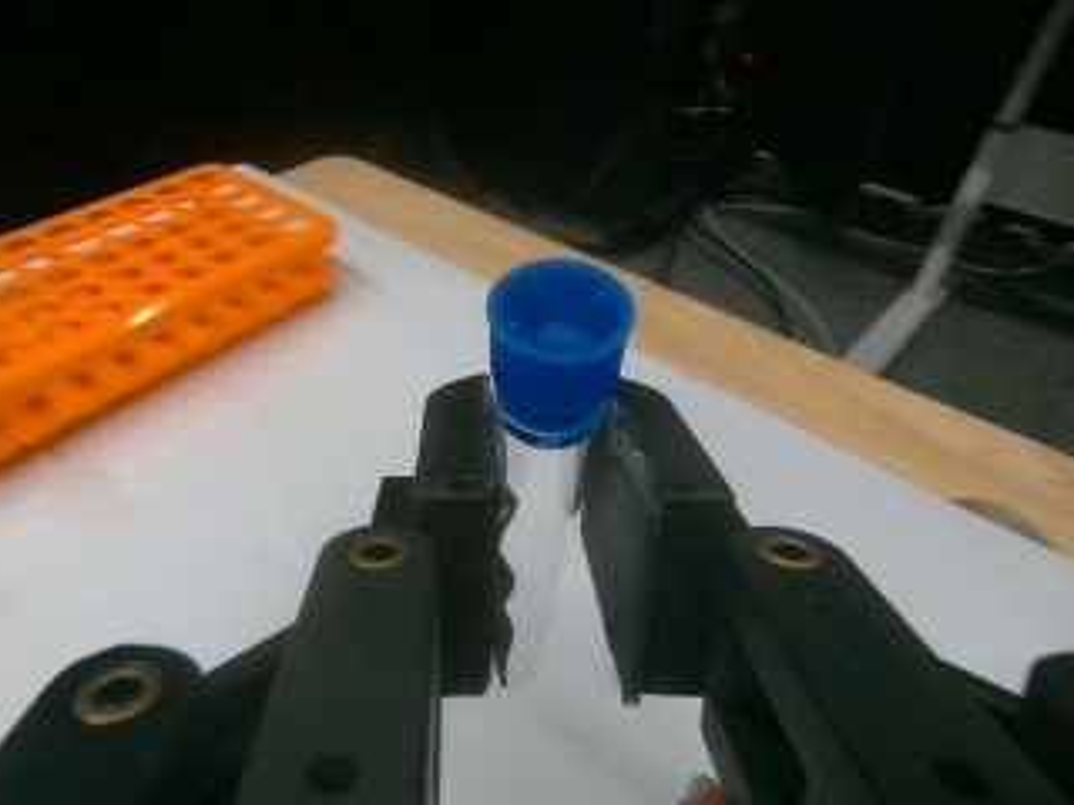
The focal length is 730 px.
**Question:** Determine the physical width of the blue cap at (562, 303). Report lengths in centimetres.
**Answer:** 1.3 centimetres.

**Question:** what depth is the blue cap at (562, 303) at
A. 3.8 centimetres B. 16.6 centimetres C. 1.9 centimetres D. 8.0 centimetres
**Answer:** D

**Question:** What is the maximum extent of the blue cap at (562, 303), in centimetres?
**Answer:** 2.0 centimetres.

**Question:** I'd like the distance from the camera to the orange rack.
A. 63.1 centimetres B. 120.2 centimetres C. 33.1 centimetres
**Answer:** C

